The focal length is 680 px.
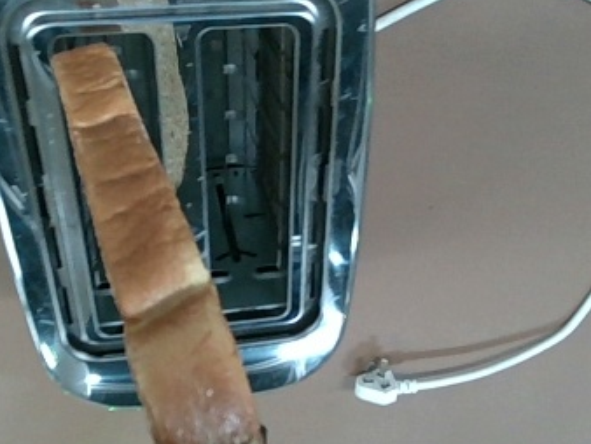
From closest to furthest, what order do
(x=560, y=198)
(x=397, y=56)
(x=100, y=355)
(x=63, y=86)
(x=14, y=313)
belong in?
(x=63, y=86)
(x=100, y=355)
(x=397, y=56)
(x=14, y=313)
(x=560, y=198)

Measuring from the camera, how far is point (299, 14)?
24.4cm

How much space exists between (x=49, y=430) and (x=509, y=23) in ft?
1.596

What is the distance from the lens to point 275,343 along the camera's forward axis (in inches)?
12.82

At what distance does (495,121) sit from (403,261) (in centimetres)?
13.1

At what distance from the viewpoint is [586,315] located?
624 millimetres

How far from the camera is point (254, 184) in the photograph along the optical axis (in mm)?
339

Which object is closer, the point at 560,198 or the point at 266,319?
the point at 266,319

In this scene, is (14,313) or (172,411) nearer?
(172,411)

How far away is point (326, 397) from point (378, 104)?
28.1cm

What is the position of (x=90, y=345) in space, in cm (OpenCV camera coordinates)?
(-9.4, 5.6, 30.4)

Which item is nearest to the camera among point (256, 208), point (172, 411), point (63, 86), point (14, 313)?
point (172, 411)

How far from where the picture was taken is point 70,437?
0.581 m

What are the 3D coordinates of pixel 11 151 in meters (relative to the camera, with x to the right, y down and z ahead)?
(-0.107, -0.027, 0.249)

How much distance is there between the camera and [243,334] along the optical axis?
1.056 feet

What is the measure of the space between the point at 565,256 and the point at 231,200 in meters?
0.356

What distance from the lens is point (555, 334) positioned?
24.76 inches

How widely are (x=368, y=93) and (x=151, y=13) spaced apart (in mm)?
91

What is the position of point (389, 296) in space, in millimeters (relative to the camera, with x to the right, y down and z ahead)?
(77, 61, 566)

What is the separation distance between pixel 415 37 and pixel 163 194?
339 millimetres

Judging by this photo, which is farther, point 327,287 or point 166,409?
point 327,287

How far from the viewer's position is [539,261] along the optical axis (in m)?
0.579

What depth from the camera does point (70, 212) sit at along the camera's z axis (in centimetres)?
26.9
